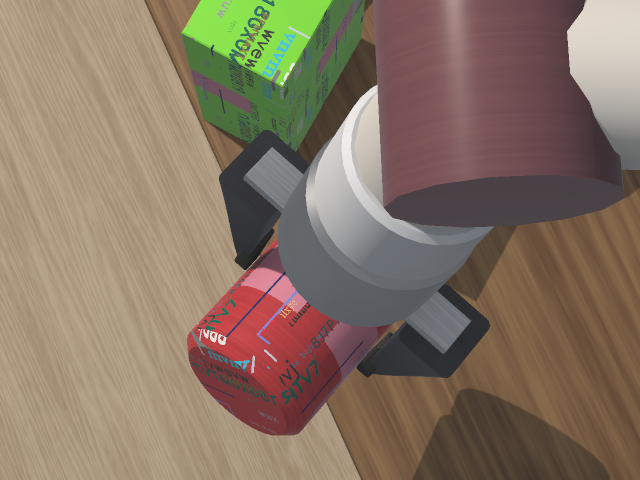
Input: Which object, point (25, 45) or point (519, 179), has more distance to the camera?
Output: point (25, 45)
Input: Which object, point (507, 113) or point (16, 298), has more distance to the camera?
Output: point (16, 298)
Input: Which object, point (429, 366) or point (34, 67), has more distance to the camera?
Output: point (34, 67)
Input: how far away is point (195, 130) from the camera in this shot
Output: 188 cm
